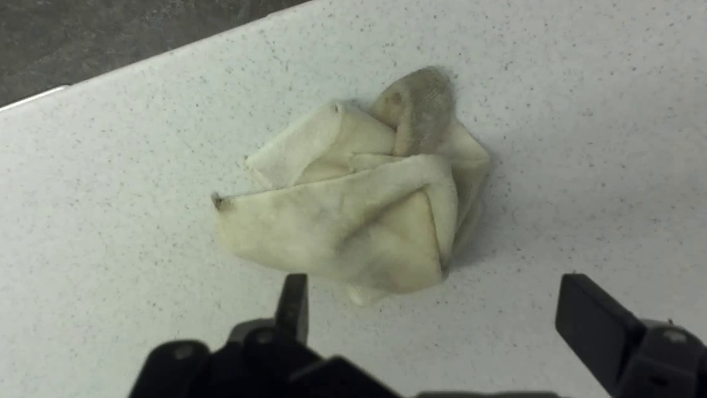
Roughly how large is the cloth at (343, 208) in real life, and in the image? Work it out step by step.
Real size ~ 19.3 cm
Edges: (231, 250), (487, 155)
Apparent size = sqrt((487 - 231)**2 + (250 - 155)**2) = 273 px
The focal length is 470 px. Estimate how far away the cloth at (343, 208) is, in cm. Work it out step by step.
Distance = focal length * real size / apparent size = 470 * 19.3 / 273 = 33.2 cm
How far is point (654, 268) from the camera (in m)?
0.347
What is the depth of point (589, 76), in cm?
29.8
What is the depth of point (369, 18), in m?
0.288
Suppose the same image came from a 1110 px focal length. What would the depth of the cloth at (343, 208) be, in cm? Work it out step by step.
Distance = focal length * real size / apparent size = 1110 * 19.3 / 273 = 78.5 cm
